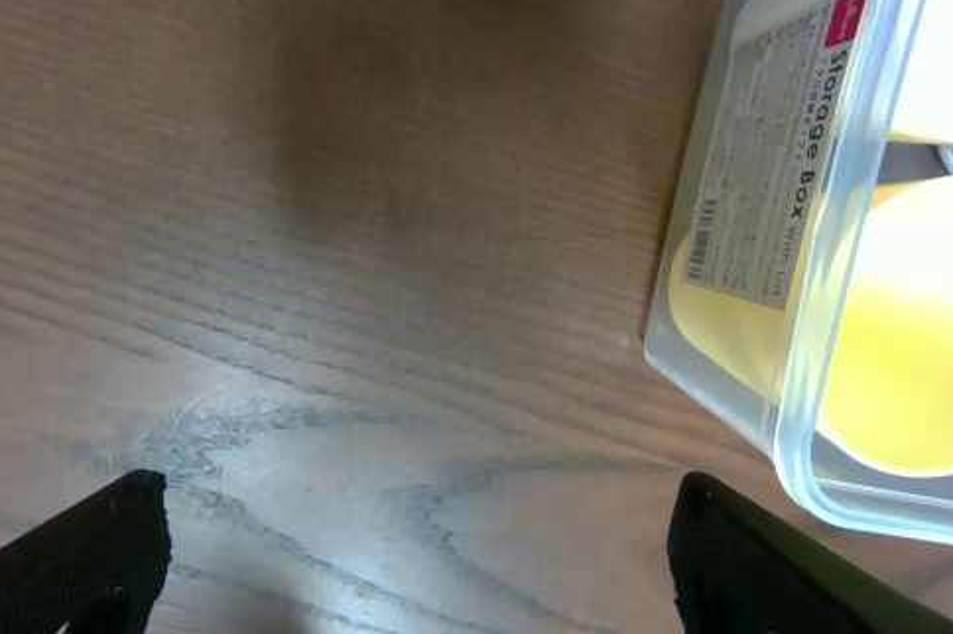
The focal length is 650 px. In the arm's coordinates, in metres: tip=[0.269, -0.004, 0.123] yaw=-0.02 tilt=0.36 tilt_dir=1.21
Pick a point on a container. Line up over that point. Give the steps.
Container: pixel (863, 213)
Spot straight below the gripper: (370, 337)
Error right in the image ≈ 0.102 m
Error up in the image ≈ 0.045 m
Image right, in the arm's axes = (cos(yaw), sin(yaw)) = (cos(-0.02), sin(-0.02)) = (1.000, -0.020)
Image up, in the arm's axes = (-sin(yaw), cos(yaw)) = (0.020, 1.000)
Move = error right × image right + error up × image up = 0.102 × (1.000, -0.020) + 0.045 × (0.020, 1.000) = (0.103, 0.043) m
New position = tip + move = (0.269, -0.004) + (0.103, 0.043) = (0.372, 0.039) m
Length of the move = √(0.103² + 0.043²) = 0.112 m
Already lined up (within 0.02 m)? 0.112 ≥ 0.02, so no
